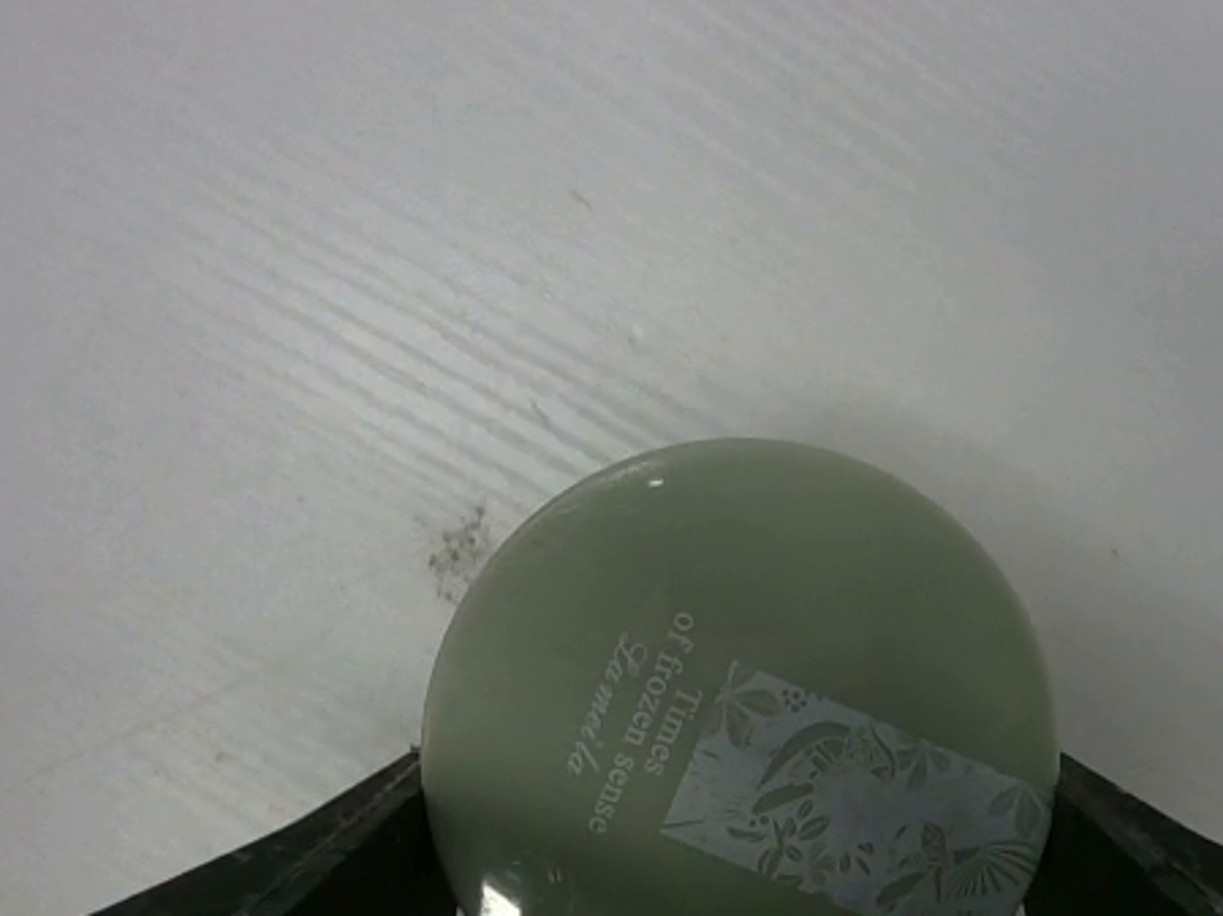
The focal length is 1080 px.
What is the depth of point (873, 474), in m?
0.13
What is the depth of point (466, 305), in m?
0.15
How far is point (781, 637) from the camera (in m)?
0.12
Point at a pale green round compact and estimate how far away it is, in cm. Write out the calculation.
Pixel: (737, 754)
Edges: (440, 853), (1038, 654)
Size in pixels = √((1038 − 440)² + (853 − 654)²) = 630 px
Real size ≈ 7.5 cm
Depth = focal length × real size / size in pixels = 1080 × 7.5 / 630 = 12.9 cm
